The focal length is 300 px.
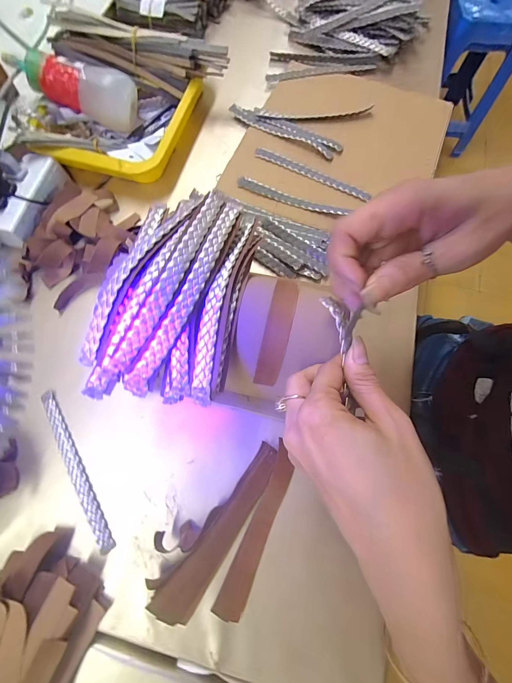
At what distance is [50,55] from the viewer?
14.43 inches

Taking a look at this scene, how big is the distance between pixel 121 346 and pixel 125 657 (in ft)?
0.937

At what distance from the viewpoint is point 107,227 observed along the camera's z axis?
1.147ft

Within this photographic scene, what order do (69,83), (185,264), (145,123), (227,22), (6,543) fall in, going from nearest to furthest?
1. (185,264)
2. (6,543)
3. (69,83)
4. (145,123)
5. (227,22)

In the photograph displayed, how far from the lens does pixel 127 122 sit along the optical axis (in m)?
0.412

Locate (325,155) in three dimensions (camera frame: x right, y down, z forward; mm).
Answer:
(94, -257, 407)

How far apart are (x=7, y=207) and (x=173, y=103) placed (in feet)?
0.915

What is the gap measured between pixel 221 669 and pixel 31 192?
1.804 feet

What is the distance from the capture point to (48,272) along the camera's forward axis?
355 mm

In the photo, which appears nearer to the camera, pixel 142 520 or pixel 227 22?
pixel 142 520

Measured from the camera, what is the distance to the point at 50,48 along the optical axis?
0.364 meters

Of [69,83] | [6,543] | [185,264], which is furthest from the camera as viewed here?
[69,83]

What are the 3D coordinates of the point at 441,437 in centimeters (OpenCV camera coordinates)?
(20.6, 10.7, 34.1)

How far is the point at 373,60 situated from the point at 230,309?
0.513 m

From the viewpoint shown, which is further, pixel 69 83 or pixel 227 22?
pixel 227 22

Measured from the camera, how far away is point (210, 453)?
30.9cm

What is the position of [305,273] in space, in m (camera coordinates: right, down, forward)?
(0.059, -0.084, 0.363)

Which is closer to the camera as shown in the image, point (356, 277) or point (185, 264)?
point (356, 277)

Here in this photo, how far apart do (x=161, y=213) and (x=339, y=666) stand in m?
0.427

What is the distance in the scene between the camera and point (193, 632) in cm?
26.4

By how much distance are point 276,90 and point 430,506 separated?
1.814 ft

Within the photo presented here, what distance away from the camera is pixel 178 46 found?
37.7 cm

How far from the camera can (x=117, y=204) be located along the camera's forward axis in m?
0.393
